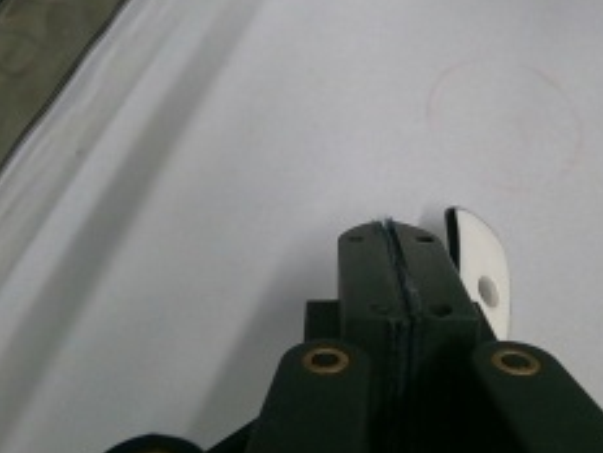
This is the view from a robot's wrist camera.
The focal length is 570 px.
| the spot at 79,397 distance to camera | 109 mm |
| camera proximity the spot at 536,84 vs the spot at 24,433 | the spot at 24,433 |
| far object the spot at 515,11 vs the spot at 66,66 | the spot at 515,11 |
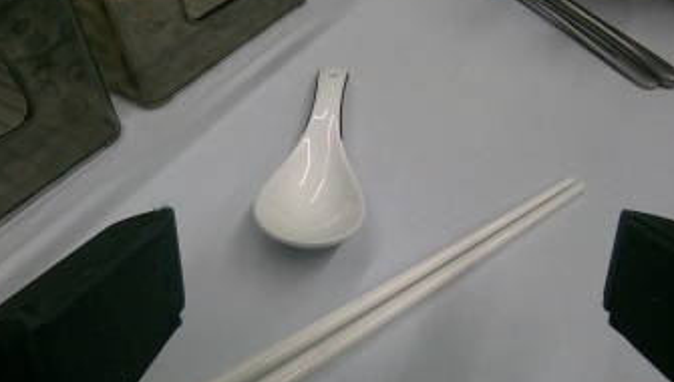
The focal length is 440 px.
| the spot at 302,79 distance to camera | 253 mm |
| camera proximity the spot at 137,145 vs the spot at 401,45 | the spot at 137,145 |
| far object the spot at 552,278 vs the spot at 459,117 | the spot at 459,117 |
